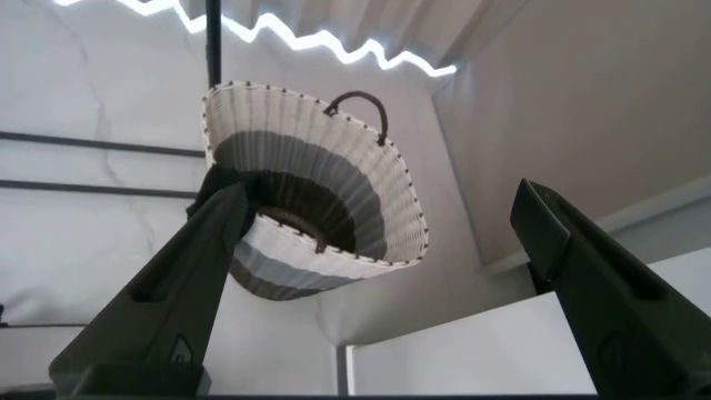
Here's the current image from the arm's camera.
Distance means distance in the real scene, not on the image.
Distance (pixel (143, 40), pixel (128, 103))	27 centimeters
pixel (128, 103) vs pixel (287, 45) nearer camera	Pixel (128, 103)
dist pixel (362, 308) to pixel (179, 129)	80 centimeters
depth to pixel (143, 40)	122 centimeters
range to pixel (179, 129)	114 centimeters
pixel (362, 308) depth	108 centimeters
measured depth of pixel (452, 42)	145 centimeters
pixel (452, 42) to pixel (561, 258) dist	149 centimeters
